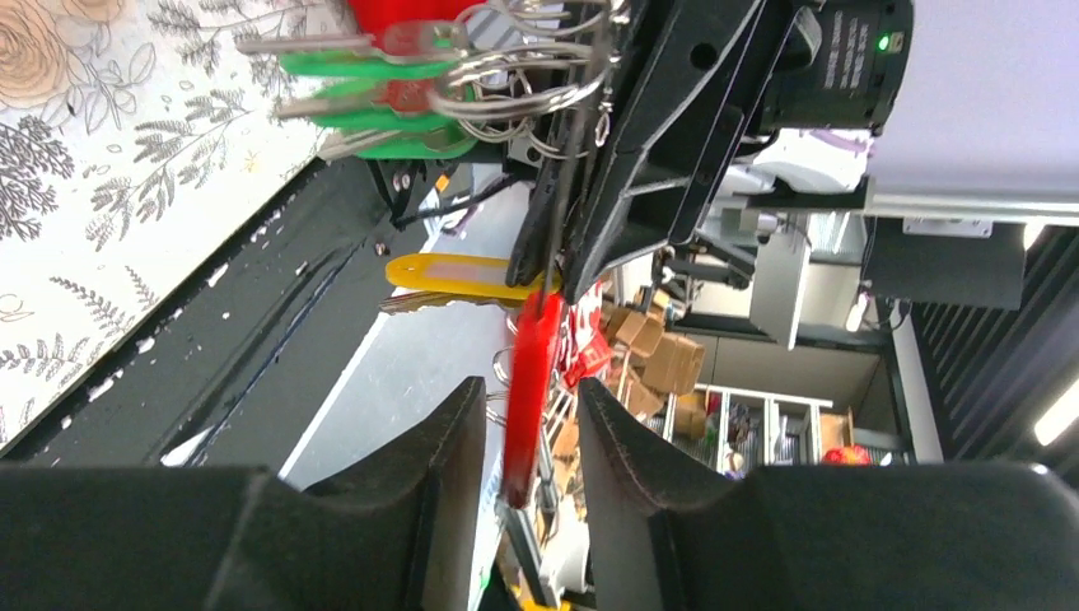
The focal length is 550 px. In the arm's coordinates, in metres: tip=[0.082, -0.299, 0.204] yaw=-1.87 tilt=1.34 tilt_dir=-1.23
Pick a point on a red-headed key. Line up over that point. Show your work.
Red-headed key: at (537, 325)
Going straight down, the gripper lands at: (39, 322)
Offset right in the image: about -0.018 m, after correcting for the viewing angle (in raw pixels, the point is right of the landing spot)
Offset up in the image: about 0.021 m
Image right, in the arm's axes = (cos(yaw), sin(yaw)) = (cos(-1.87), sin(-1.87)) = (-0.295, -0.956)
Image up, in the arm's axes = (-sin(yaw), cos(yaw)) = (0.956, -0.295)
Move = offset right * image right + offset up * image up = -0.018 * (-0.295, -0.956) + 0.021 * (0.956, -0.295) = (0.025, 0.011) m
New position = tip + move = (0.082, -0.299) + (0.025, 0.011) = (0.107, -0.288) m
Length of the move = sqrt(0.025^2 + 0.011^2) = 0.027 m
Lined up before the move (within 0.02 m)? 0.027 >= 0.02, so no
